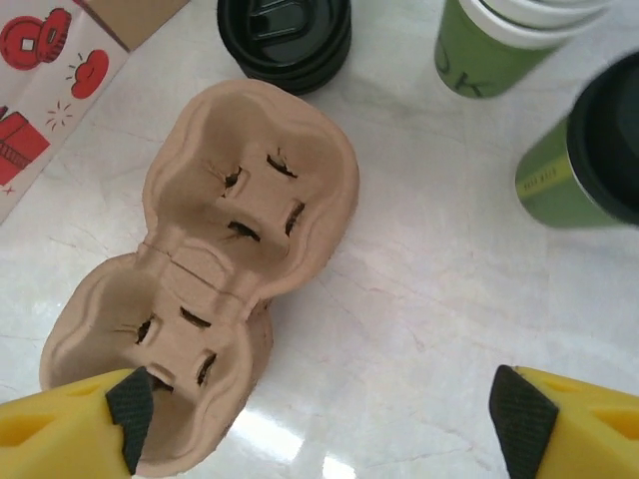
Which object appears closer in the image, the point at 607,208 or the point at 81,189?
the point at 607,208

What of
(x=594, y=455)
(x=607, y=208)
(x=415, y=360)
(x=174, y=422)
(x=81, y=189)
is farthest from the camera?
(x=81, y=189)

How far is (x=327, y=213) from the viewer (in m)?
0.208

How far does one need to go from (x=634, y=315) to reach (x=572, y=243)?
6.5 centimetres

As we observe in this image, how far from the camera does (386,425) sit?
283 mm

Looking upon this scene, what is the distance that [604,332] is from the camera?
27.6 cm

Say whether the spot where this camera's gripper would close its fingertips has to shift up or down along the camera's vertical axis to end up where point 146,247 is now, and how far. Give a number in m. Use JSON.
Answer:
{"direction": "up", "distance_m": 0.031}

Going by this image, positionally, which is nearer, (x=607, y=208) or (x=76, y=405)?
(x=76, y=405)

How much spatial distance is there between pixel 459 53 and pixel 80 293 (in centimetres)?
26.3

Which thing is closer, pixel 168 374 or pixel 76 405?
pixel 76 405

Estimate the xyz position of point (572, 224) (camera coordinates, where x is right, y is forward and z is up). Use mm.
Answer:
(159, 240, 10)

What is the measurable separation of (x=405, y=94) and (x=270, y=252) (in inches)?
6.55

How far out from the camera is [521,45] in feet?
0.663

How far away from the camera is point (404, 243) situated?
292 millimetres

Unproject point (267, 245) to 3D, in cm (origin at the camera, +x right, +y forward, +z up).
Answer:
(-3.0, 24.6, -0.3)

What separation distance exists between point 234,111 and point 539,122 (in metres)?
0.226

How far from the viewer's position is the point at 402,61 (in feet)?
0.996

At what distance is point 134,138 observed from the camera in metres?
0.316

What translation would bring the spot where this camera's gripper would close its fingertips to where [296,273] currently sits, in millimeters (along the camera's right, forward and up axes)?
(-11, 116, 18)

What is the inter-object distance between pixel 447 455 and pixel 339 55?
293 millimetres

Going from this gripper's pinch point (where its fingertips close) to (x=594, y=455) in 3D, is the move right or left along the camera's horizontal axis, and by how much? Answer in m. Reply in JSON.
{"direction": "right", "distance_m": 0.042}

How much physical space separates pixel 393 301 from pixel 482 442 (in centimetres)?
11.7

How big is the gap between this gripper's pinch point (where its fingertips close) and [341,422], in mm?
217

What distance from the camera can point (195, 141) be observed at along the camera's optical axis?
0.217 m

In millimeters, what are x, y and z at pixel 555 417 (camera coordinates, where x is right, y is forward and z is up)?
(43, 70, -32)

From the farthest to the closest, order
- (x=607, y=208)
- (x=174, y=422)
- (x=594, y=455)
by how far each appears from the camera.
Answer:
1. (x=174, y=422)
2. (x=607, y=208)
3. (x=594, y=455)

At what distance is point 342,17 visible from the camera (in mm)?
248
